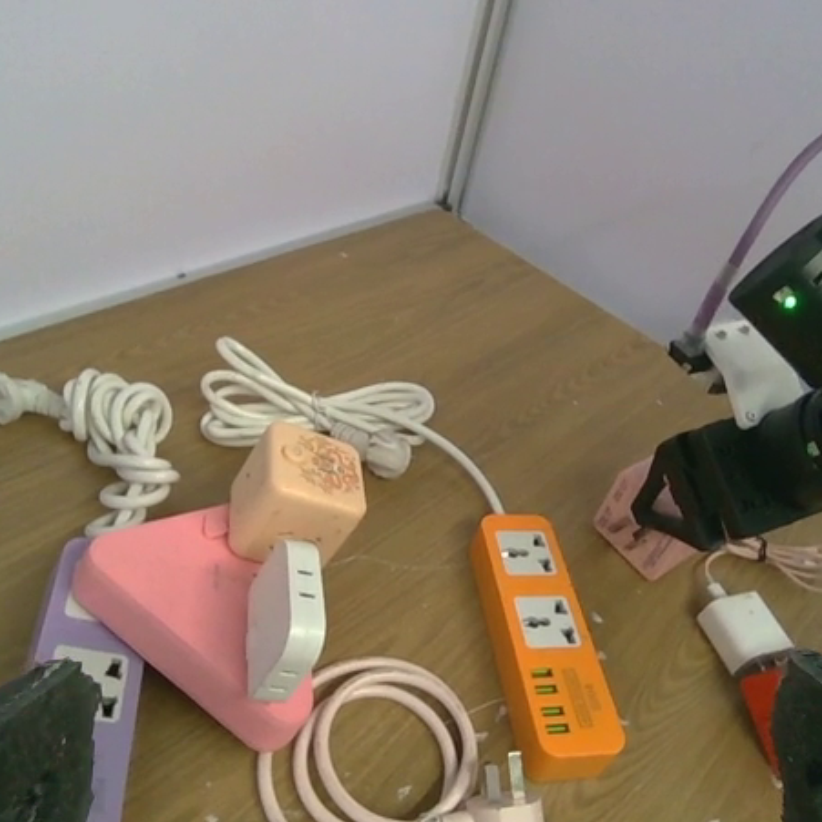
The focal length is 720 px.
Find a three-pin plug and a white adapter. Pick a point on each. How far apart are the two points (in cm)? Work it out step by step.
Three-pin plug: pixel (507, 817), depth ≈ 32.6 cm
White adapter: pixel (285, 618), depth ≈ 30.7 cm
Difference across the image ≈ 13.7 cm
Depth difference = 32.6 - 30.7 = 1.9 cm
Distance = √(difference across the image² + depth difference²) = √(13.7² + 1.9²) = 13.8 cm
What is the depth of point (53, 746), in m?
0.084
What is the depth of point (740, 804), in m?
0.390
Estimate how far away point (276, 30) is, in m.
0.583
